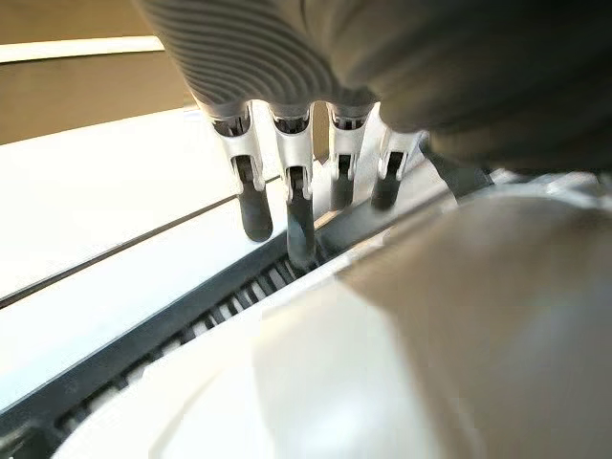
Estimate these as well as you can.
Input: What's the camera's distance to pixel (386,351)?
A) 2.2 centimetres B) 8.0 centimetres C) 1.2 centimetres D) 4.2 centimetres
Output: B
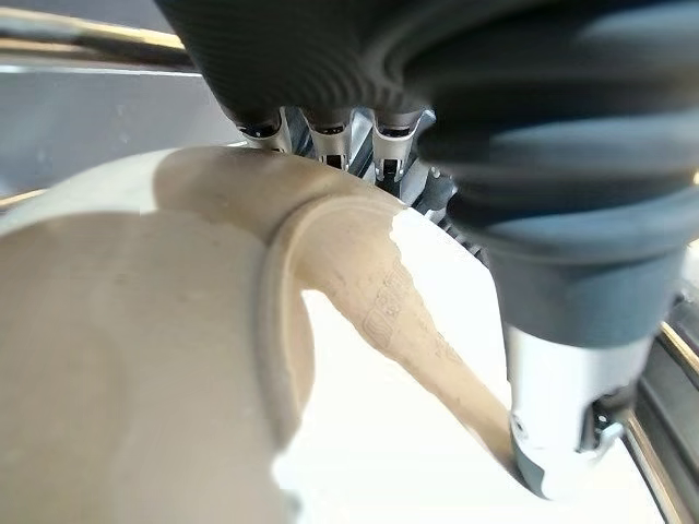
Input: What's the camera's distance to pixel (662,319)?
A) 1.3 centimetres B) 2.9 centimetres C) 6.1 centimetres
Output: C
